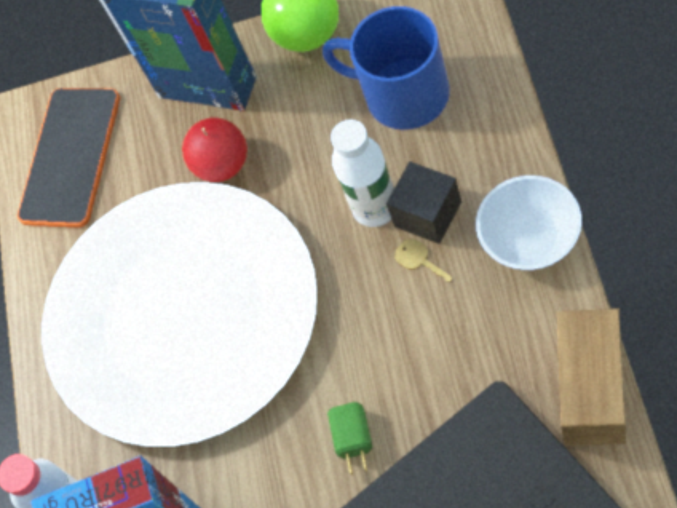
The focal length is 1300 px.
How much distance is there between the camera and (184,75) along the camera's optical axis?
1.249 metres

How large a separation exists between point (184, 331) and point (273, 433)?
132mm

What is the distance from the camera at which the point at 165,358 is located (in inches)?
46.36

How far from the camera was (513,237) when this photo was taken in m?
1.160

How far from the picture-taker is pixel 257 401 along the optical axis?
1126mm

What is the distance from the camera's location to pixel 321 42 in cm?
126.8

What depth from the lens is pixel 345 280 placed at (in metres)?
1.180

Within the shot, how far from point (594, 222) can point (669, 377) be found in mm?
254

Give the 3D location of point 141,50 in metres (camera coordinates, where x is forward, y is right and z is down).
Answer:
(1.227, -0.186, -0.193)

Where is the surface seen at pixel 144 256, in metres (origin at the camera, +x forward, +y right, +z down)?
(1.228, -0.183, 0.002)

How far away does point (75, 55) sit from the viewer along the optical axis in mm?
2187

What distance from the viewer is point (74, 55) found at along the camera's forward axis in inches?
86.12
